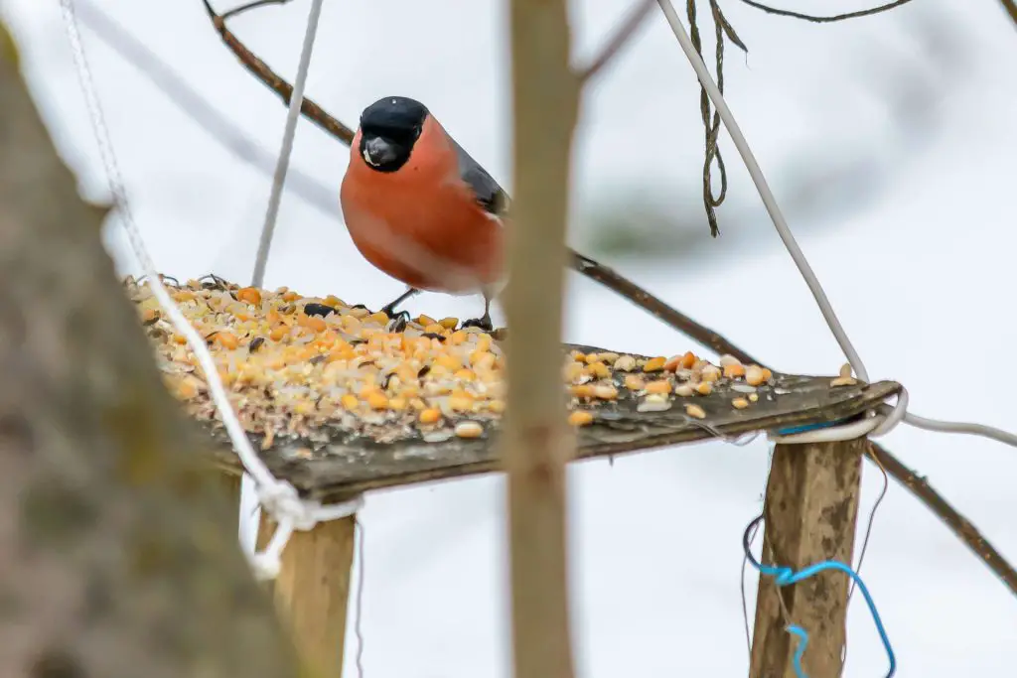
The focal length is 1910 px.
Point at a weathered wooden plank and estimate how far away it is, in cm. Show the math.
Pixel: (442, 386)
Endpoints: (162, 368), (894, 392)
Size in pixels = sqrt((894 - 162)**2 + (392 - 368)**2) = 732 px
Actual size ~ 37.0 cm
Depth = focal length * actual size / size in pixels = 1910 * 37.0 / 732 = 96.5 cm
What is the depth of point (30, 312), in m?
0.553
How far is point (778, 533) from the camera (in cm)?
100.7
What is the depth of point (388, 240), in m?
1.198
